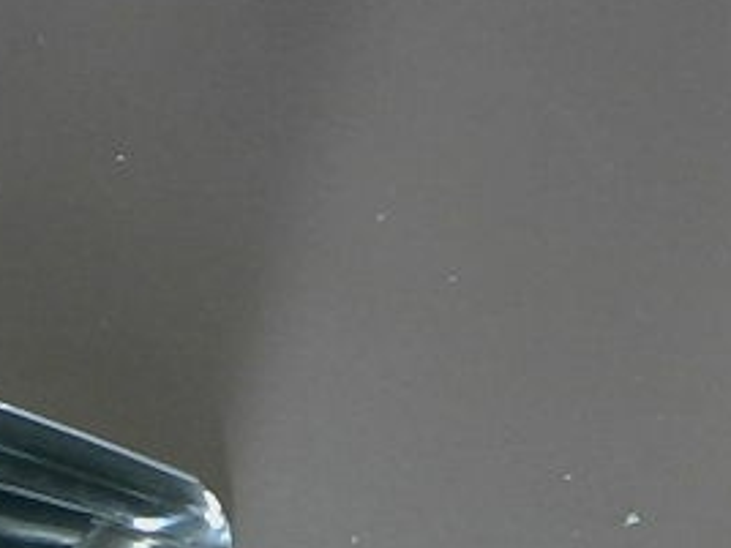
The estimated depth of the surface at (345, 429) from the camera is 333 mm.
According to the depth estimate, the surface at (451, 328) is 332 mm from the camera.
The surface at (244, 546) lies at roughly 335 mm from the camera.
